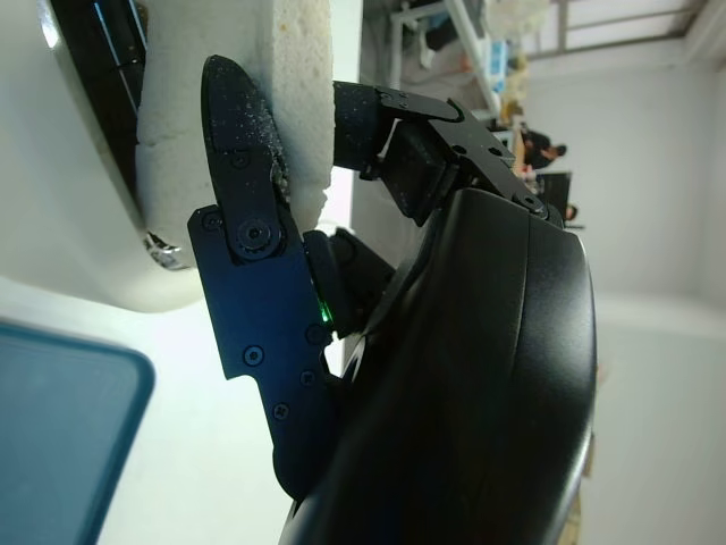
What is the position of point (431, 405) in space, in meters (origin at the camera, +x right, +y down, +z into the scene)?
(0.013, 0.022, 0.054)

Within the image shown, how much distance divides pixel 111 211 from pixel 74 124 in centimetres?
3.1

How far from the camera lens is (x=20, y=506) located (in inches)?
8.96

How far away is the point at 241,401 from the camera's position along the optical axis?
15.70 inches

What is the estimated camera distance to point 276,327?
0.235ft

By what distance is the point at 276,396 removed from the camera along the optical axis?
0.069 meters

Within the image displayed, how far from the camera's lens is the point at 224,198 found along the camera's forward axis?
7.4 centimetres

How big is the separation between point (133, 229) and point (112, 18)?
0.086 meters

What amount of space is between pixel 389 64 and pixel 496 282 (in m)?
2.345

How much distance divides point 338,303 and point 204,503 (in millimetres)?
416

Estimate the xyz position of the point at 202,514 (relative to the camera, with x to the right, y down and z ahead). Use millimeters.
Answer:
(-163, 273, 371)

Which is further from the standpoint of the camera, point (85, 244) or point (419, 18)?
point (419, 18)

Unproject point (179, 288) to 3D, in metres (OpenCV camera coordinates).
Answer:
(-0.078, 0.010, 0.155)

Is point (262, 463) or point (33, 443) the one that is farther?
point (262, 463)

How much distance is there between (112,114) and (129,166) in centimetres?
2.2

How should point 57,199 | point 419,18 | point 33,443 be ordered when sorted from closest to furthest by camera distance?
point 57,199 → point 33,443 → point 419,18

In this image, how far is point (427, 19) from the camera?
209.8cm

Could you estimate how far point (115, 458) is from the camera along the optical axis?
0.281m

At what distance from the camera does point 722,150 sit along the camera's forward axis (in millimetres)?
3032

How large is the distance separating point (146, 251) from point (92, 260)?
0.019m

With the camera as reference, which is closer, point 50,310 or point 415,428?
point 415,428

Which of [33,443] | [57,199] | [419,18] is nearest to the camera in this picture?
[57,199]

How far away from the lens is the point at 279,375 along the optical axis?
7.0cm
